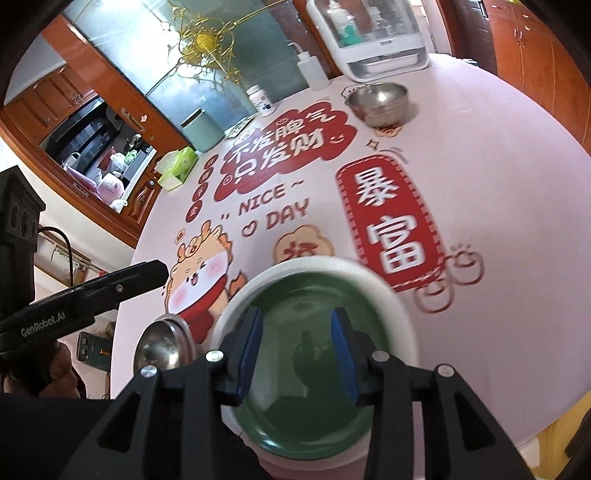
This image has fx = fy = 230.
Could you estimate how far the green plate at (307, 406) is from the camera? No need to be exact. about 17 centimetres
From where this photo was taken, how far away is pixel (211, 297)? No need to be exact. about 32 centimetres
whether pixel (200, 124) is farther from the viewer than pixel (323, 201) yes
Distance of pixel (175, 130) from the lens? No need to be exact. about 68 centimetres
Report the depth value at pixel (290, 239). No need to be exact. about 30 centimetres
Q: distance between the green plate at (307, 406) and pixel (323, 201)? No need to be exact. about 25 centimetres
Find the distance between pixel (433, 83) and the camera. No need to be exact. about 33 centimetres
